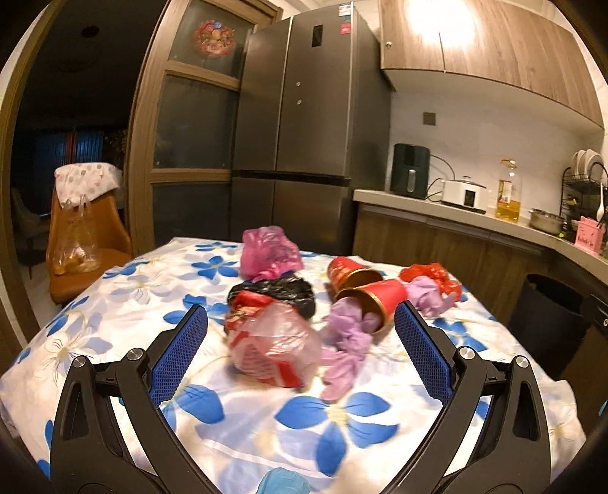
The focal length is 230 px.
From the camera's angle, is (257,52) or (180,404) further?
(257,52)

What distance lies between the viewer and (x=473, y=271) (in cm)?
77.8

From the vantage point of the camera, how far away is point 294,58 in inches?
35.42

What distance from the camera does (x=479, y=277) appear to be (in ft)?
2.506

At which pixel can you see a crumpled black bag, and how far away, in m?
[281, 293], 0.270 m

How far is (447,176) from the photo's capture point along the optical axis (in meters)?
1.201

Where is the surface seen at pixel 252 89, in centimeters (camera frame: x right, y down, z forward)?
(-27.8, -86.8, 109.2)

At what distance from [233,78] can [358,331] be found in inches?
59.58

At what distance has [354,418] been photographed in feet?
0.508

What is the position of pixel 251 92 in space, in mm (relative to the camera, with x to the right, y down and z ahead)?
(-285, -854, 1100)

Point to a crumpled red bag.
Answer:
(437, 276)

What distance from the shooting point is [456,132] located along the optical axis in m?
1.116

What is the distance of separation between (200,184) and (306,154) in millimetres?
635

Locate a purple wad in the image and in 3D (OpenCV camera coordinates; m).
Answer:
(346,338), at (0.050, 0.108, 0.238)

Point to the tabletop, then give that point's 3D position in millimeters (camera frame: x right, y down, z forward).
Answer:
(125, 289), at (-272, 74, 277)

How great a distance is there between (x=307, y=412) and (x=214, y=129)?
56.30 inches

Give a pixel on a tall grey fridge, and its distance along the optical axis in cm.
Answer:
[304,152], 98.7 cm

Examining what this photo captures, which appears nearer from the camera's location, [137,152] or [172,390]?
[172,390]

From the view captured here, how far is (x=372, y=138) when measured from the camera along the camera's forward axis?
110.2 centimetres

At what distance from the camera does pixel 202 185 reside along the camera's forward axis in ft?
3.982

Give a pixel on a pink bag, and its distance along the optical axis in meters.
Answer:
(266, 255), 0.380 meters

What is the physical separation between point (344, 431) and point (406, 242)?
0.918 metres
